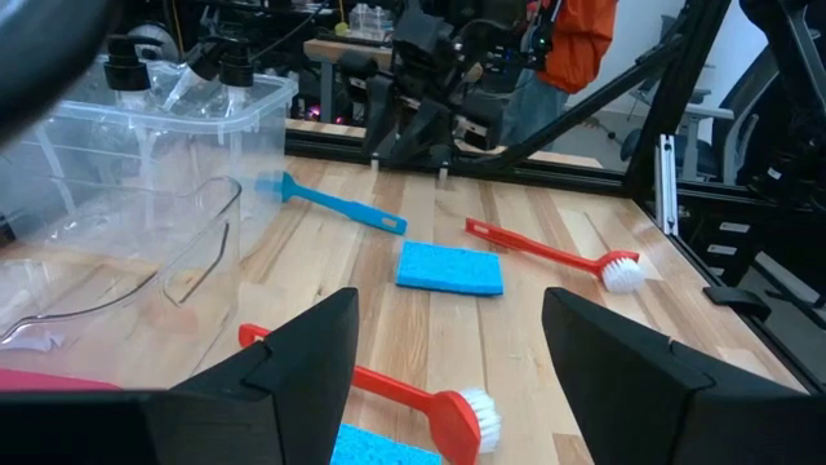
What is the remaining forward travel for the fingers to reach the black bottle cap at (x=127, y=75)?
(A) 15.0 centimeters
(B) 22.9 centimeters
(B)
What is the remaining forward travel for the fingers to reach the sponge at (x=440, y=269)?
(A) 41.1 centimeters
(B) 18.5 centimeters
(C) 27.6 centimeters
(C)
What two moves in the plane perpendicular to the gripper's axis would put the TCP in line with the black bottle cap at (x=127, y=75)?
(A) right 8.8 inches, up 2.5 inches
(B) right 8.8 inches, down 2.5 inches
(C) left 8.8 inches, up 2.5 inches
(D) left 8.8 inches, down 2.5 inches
(C)
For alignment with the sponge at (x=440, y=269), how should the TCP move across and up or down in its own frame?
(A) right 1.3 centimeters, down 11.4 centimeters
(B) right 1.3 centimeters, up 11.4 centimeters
(A)
